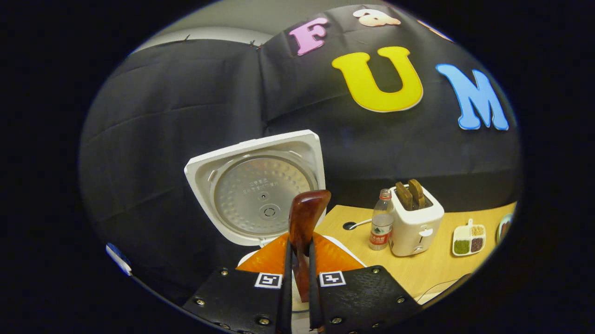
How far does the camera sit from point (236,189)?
220mm.
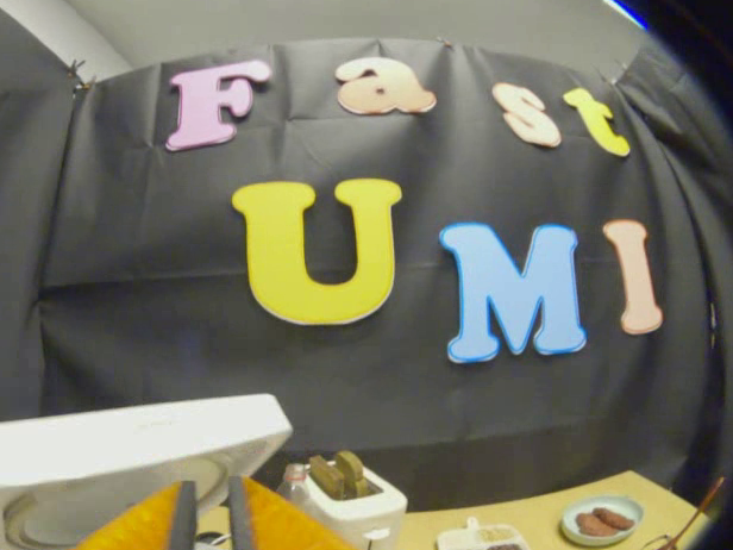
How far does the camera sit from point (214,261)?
750mm.
